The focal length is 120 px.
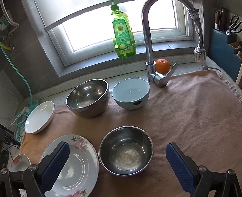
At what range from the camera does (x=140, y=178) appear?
210 mm

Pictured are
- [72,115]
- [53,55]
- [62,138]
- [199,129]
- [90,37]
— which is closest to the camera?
[199,129]

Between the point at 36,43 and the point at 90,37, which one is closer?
the point at 36,43

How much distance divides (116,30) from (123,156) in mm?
444

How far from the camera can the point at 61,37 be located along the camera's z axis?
533mm

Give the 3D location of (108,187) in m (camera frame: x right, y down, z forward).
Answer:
(-0.026, 0.193, 0.208)

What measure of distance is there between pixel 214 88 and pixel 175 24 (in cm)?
48.2

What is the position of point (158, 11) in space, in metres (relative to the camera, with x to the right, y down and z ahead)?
(0.216, -0.504, 0.529)

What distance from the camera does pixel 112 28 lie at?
16.75 inches

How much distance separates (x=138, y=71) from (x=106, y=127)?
0.347 m

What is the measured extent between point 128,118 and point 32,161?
14.57 inches

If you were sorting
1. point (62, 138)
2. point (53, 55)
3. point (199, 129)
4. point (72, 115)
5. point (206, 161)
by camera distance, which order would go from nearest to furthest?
point (206, 161), point (199, 129), point (62, 138), point (72, 115), point (53, 55)

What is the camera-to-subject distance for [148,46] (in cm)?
35.4

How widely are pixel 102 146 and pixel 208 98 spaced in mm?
348

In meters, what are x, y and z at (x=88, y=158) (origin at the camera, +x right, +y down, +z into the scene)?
(-0.077, 0.141, 0.250)

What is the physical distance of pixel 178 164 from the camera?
3.19 inches

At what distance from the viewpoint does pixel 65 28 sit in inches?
20.42

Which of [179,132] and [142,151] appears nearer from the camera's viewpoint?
[142,151]

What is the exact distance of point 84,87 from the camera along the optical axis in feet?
1.341

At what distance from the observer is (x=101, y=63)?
546 millimetres

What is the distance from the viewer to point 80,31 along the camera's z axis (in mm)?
551

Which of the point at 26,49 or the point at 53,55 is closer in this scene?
the point at 26,49

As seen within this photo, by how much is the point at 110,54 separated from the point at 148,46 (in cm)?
29.0
